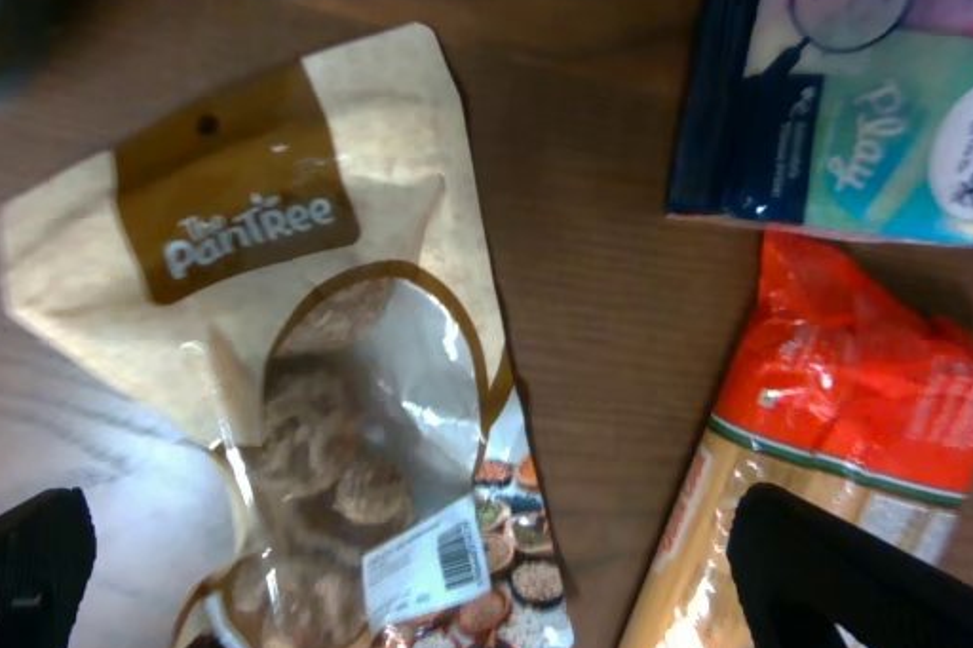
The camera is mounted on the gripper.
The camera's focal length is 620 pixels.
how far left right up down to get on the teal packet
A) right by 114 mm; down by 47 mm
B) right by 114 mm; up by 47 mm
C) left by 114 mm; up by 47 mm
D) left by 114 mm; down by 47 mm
B

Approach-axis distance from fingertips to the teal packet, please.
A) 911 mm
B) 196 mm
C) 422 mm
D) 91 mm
D

